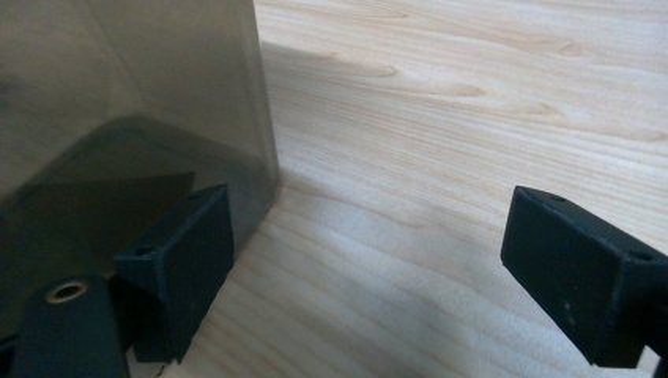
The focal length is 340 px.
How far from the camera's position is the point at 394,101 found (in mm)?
189

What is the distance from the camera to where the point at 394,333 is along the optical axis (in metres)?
0.119

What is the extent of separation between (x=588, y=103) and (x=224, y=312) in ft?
0.663

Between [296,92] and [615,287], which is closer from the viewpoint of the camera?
[615,287]

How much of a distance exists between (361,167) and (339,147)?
0.017 meters

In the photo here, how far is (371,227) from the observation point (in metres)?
0.144

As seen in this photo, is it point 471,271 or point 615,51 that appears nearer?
point 471,271

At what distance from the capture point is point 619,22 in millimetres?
215

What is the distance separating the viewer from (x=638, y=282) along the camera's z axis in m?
0.062

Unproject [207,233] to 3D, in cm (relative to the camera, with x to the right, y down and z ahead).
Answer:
(-3.1, 1.1, 8.3)

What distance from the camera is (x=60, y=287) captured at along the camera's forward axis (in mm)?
61

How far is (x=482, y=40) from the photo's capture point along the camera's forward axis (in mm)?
216

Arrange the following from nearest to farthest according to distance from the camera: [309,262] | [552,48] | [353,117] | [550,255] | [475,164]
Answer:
[550,255] → [309,262] → [475,164] → [353,117] → [552,48]

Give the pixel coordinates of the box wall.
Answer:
(126,101)

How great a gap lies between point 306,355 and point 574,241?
0.088m

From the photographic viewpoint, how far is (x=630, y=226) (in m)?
0.135

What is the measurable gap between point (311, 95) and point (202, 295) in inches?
5.60

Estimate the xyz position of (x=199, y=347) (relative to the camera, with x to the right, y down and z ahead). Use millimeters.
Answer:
(-48, 56, 122)
